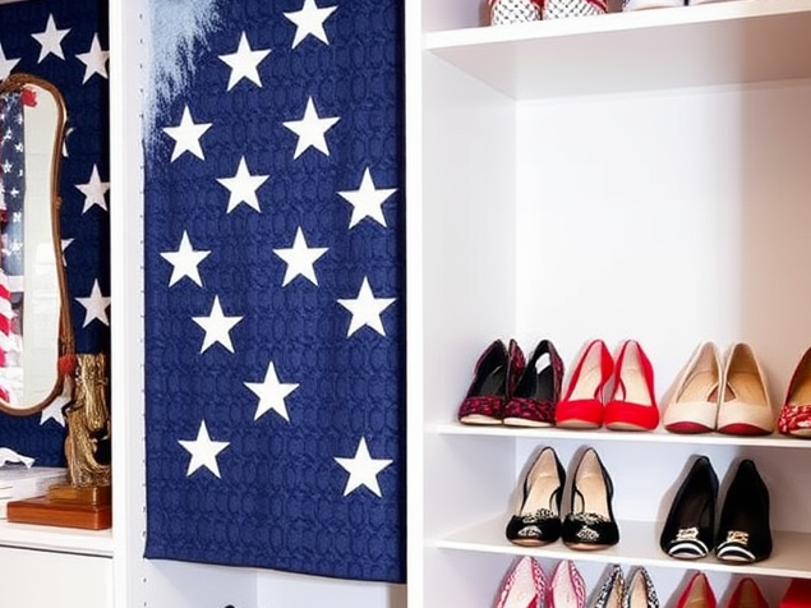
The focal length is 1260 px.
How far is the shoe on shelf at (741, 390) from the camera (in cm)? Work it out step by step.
Edges: (746, 344), (739, 436)
Actual size ≈ 15.0 cm
Apparent size = sqrt((746 - 739)^2 + (436 - 344)^2) = 92 px
Distance = focal length * actual size / apparent size = 1260 * 15.0 / 92 = 205.4 cm
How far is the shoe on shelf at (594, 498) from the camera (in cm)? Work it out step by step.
Edges: (589, 447), (589, 551)
Actual size ≈ 17.7 cm
Apparent size = 551 - 447 = 104 px
Distance = focal length * actual size / apparent size = 1260 * 17.7 / 104 = 214.4 cm
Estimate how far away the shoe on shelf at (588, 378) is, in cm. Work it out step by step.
Edges: (598, 338), (577, 430)
Actual size ≈ 16.0 cm
Apparent size = sqrt((598 - 577)^2 + (430 - 338)^2) = 94 px
Distance = focal length * actual size / apparent size = 1260 * 16.0 / 94 = 214.5 cm
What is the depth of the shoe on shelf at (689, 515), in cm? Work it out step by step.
Edges: (697, 456), (684, 561)
Actual size ≈ 17.0 cm
Apparent size = sqrt((697 - 684)^2 + (561 - 456)^2) = 106 px
Distance = focal length * actual size / apparent size = 1260 * 17.0 / 106 = 202.1 cm
